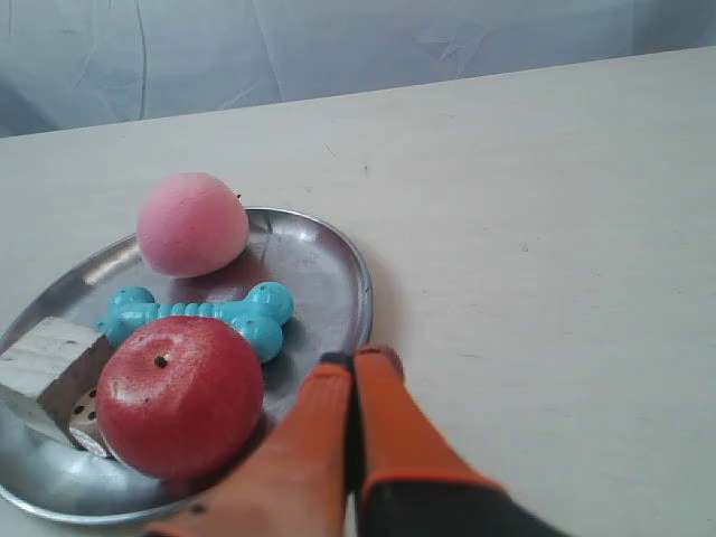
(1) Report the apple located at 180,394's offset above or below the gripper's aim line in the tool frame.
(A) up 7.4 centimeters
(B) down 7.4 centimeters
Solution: B
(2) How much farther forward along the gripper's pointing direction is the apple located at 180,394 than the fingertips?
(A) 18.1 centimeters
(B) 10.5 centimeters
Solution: B
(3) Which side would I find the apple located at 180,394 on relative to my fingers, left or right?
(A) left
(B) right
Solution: A
